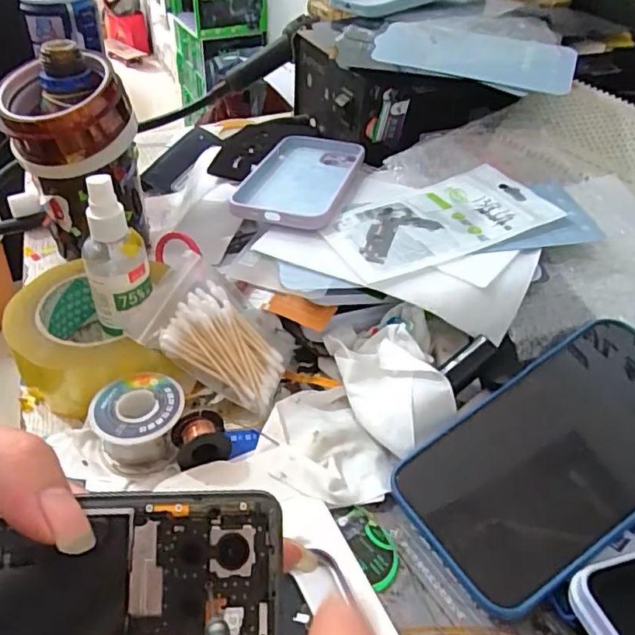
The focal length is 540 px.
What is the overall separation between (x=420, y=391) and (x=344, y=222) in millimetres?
133

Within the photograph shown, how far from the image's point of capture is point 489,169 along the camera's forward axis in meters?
0.428

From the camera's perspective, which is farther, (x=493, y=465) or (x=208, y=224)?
(x=208, y=224)

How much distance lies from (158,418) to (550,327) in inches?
9.19

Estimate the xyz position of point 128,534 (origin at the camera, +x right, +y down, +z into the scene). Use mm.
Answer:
(-61, 69, 173)

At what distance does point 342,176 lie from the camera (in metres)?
0.447

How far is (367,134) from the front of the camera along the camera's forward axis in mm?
492

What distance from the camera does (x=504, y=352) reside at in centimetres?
33.6

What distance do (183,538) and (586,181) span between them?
383mm

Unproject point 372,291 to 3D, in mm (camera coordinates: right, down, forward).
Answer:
(33, -17, 341)

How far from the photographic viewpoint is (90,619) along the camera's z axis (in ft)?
0.554

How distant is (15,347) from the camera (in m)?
0.316

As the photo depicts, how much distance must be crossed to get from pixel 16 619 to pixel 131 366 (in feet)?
0.563

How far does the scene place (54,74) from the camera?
352 millimetres

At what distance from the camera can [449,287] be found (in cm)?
34.0

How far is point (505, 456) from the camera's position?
35.4cm

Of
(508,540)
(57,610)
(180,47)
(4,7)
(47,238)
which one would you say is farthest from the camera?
(180,47)

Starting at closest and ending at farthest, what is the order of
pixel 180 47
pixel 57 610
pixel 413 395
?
pixel 57 610
pixel 413 395
pixel 180 47

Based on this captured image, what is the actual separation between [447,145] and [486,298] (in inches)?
6.37

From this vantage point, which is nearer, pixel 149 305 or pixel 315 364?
pixel 149 305

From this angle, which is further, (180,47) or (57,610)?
(180,47)

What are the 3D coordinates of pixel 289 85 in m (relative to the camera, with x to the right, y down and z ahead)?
(-0.051, -0.420, 0.947)

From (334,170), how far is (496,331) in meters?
0.204
